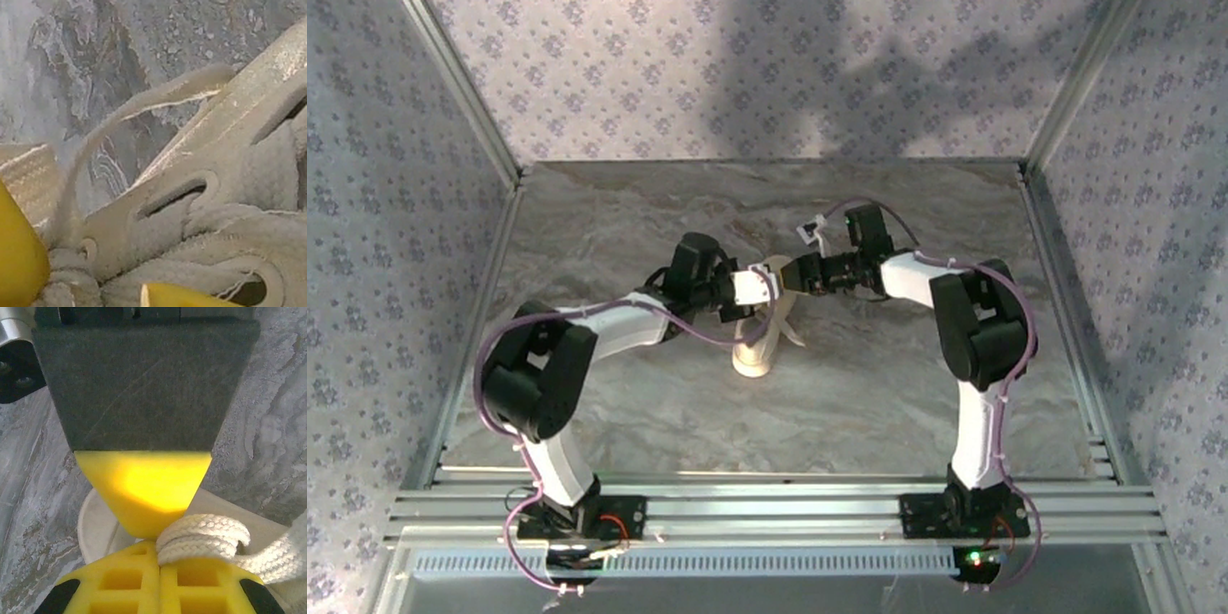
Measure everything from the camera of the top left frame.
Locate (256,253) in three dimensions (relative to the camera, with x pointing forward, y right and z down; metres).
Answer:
(0.110, 0.019, 0.019)

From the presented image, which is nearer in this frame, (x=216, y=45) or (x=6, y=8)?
(x=216, y=45)

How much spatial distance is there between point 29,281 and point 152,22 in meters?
0.171

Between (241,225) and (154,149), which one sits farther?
(154,149)

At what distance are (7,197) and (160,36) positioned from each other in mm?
153

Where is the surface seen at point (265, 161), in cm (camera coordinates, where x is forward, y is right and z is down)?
(11.7, 2.3, 0.1)

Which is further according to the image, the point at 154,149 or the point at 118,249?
the point at 154,149

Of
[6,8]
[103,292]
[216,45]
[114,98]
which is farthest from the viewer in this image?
[6,8]

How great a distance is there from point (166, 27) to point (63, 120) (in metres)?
0.086

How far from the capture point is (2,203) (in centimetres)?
10.3

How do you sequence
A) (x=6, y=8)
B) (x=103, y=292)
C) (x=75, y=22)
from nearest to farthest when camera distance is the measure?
(x=103, y=292), (x=75, y=22), (x=6, y=8)

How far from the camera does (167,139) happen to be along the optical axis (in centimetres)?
22.7

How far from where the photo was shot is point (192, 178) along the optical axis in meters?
0.131

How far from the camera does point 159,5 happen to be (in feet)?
0.810

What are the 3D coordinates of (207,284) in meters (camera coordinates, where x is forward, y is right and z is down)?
(0.112, 0.010, 0.025)

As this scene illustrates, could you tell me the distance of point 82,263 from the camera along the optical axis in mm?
121

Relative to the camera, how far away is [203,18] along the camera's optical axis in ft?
0.731

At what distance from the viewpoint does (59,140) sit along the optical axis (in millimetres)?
295

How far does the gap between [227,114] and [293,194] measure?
35 millimetres

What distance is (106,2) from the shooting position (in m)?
0.282

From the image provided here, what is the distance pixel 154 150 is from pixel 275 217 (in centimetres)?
13.0

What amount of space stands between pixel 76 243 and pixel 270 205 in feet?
0.144

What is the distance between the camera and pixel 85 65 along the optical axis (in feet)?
0.943
